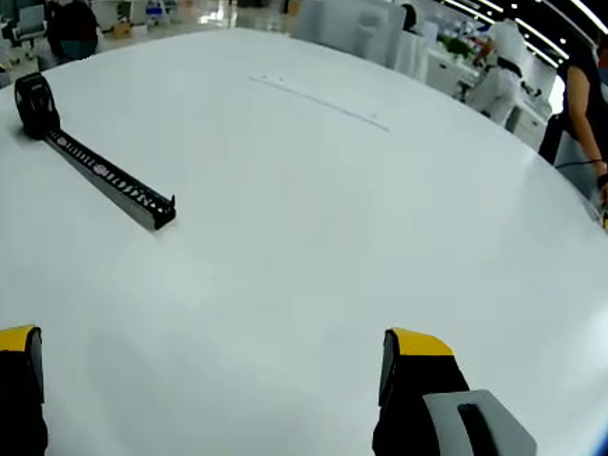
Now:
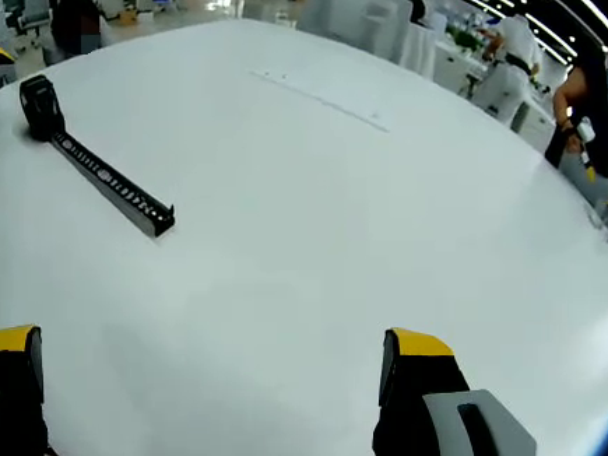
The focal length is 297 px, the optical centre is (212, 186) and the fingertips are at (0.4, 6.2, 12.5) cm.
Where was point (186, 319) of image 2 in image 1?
[189, 316]
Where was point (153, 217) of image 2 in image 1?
[152, 209]
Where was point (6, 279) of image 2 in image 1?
out of view
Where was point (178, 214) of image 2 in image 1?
[178, 206]
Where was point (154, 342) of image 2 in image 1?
[154, 341]
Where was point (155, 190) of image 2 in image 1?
[154, 185]
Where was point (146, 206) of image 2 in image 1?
[144, 198]
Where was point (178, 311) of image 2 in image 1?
[176, 309]
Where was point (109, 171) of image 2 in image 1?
[106, 165]
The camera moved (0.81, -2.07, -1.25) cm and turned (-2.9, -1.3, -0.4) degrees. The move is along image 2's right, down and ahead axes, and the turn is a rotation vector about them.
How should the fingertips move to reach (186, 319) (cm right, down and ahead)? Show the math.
Match in image 1: (189, 316)
Lens distortion: too large to triangulate
Depth ~ 20.9 cm
Right of the camera ~ -1.9 cm
Down from the camera ~ 10.1 cm
Offset = (right, down, depth) - fingertips = (-1.9, 10.1, 20.9) - (0.4, 6.2, 12.5) = (-2.3, 3.9, 8.4) cm
Between the fingers? no
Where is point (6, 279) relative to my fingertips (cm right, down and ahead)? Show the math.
Match in image 1: out of view, so can't triangulate
Depth ~ 21.6 cm
Right of the camera ~ -19.0 cm
Down from the camera ~ 8.5 cm
Offset = (right, down, depth) - fingertips = (-19.0, 8.5, 21.6) - (0.4, 6.2, 12.5) = (-19.4, 2.3, 9.1) cm
Between the fingers? no
